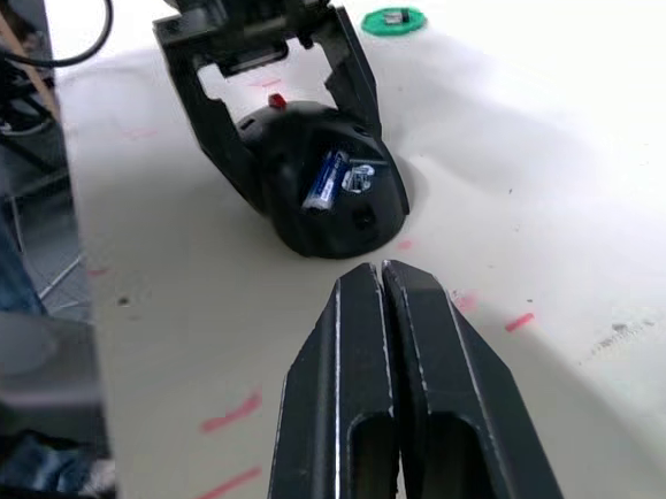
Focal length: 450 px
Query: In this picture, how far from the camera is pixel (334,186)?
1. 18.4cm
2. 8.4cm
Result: 1
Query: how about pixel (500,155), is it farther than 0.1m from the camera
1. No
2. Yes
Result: 2
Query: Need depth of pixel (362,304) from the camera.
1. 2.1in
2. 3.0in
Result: 2
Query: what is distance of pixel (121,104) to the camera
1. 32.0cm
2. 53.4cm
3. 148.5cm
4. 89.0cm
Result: 1
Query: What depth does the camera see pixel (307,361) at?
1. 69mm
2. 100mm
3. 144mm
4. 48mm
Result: 1
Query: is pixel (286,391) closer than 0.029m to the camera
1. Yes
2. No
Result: 2
